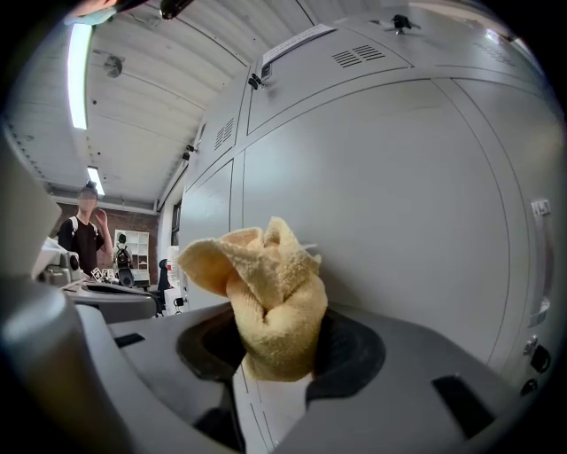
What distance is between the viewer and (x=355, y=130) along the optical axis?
96mm

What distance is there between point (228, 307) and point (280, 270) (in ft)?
0.125

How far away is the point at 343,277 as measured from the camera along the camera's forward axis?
9.5 cm

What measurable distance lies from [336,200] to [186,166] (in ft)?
8.607

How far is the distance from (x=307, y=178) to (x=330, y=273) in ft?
0.285

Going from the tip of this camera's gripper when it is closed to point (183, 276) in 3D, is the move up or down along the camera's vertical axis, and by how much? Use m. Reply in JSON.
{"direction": "down", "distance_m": 0.067}

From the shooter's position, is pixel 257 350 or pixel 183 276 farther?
pixel 183 276

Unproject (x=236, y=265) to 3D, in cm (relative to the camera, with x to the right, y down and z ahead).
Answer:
(-2.4, 1.9, 6.8)

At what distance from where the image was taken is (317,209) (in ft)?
0.369

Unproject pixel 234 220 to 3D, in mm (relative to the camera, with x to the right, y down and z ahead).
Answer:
(-67, -15, 179)

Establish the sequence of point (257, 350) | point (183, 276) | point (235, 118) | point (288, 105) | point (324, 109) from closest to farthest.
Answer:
1. point (257, 350)
2. point (324, 109)
3. point (288, 105)
4. point (235, 118)
5. point (183, 276)

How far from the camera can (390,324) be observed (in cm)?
4.3

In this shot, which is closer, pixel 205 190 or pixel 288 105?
pixel 288 105

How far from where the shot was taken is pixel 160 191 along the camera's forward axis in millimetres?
2633

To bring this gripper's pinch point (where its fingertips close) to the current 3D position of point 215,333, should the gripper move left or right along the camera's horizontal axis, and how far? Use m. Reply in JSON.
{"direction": "left", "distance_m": 0.025}

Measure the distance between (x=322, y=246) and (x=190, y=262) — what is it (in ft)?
0.320

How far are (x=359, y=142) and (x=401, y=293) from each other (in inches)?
4.85

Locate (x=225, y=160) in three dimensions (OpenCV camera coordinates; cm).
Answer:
(-10.5, -13.0, 21.8)

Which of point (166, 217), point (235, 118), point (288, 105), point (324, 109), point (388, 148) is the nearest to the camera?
point (388, 148)

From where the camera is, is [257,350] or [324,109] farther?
[324,109]

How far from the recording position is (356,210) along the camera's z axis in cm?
9.4

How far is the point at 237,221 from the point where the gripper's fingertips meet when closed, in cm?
10.8

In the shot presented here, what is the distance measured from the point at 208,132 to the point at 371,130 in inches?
16.93

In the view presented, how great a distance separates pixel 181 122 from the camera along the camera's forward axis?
121.9 cm

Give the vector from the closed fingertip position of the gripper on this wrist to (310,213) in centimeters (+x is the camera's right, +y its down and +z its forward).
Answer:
(3.2, -6.9, 1.0)

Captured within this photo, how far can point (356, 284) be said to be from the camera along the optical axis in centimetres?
8.8

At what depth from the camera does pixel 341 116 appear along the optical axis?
0.341 ft
